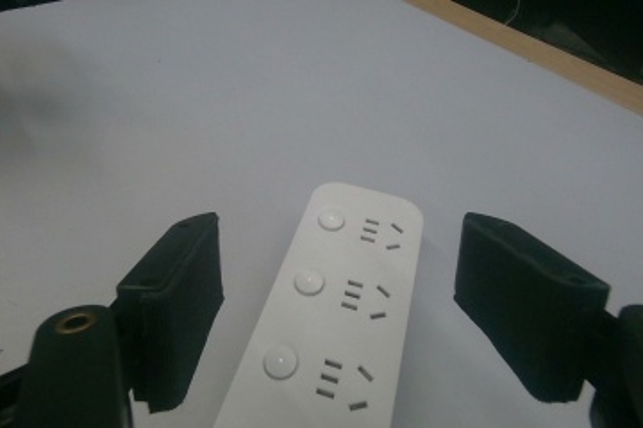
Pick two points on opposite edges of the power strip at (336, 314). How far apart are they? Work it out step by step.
Physical size ~ 6.5 cm
Edge pixels: (267, 303), (406, 327)
Apparent size = sqrt((406 - 267)**2 + (327 - 303)**2) = 141 px
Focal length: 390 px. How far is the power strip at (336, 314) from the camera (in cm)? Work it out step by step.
Depth = focal length * physical size / apparent size = 390 * 6.5 / 141 = 18.0 cm
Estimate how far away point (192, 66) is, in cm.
37.4
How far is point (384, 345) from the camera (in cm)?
17.2
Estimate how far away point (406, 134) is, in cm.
31.9
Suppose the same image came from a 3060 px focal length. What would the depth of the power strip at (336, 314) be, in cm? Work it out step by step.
Depth = focal length * physical size / apparent size = 3060 * 6.5 / 141 = 141.1 cm
